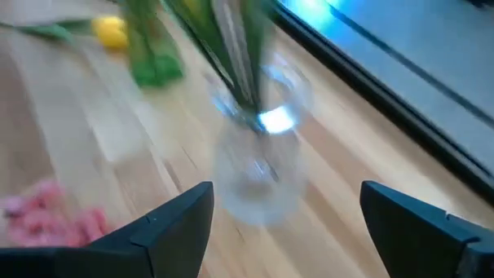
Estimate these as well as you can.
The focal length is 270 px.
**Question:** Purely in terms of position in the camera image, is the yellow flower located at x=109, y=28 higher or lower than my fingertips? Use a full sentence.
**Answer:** The yellow flower located at x=109, y=28 is higher in the camera image.

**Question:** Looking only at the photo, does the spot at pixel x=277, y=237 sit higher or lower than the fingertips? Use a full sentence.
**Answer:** In the photo, the spot at pixel x=277, y=237 appears lower than the fingertips.

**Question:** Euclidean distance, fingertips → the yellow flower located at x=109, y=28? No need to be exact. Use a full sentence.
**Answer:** The straight-line distance between the gripper tips and the yellow flower located at x=109, y=28 is 14 inches.

